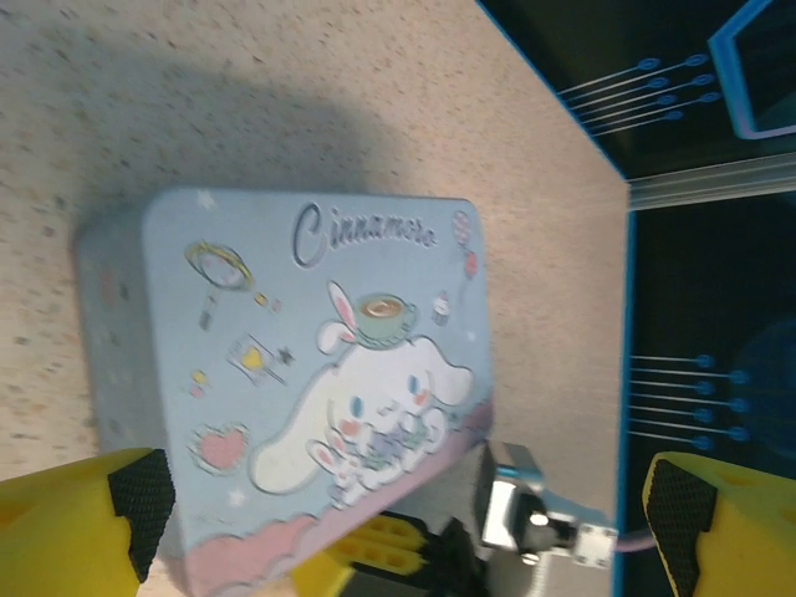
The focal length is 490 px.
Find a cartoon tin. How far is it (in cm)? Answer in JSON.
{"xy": [311, 374], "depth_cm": 17.2}
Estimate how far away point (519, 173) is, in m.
0.455
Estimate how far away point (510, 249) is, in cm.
43.9
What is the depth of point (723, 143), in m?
0.622
